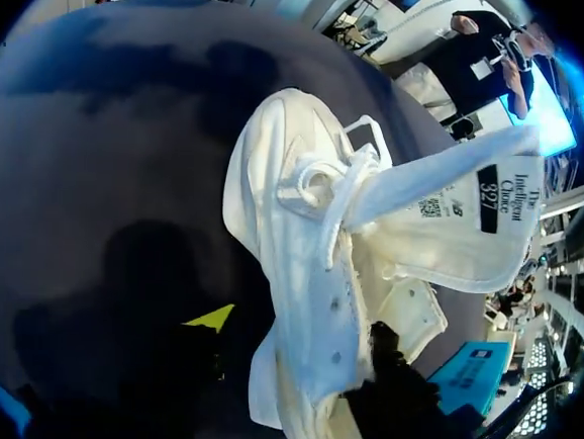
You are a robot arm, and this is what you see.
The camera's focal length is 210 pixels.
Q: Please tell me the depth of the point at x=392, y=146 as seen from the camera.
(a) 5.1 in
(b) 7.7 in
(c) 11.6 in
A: (c) 11.6 in
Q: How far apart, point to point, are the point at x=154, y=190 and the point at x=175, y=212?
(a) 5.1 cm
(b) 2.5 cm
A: (b) 2.5 cm
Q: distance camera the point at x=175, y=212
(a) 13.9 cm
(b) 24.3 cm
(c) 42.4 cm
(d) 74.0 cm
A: (a) 13.9 cm
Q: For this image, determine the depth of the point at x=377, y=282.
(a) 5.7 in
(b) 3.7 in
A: (b) 3.7 in
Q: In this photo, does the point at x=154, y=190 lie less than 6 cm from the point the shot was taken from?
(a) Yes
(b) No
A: (b) No
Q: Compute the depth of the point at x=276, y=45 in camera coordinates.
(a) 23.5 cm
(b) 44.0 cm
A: (a) 23.5 cm
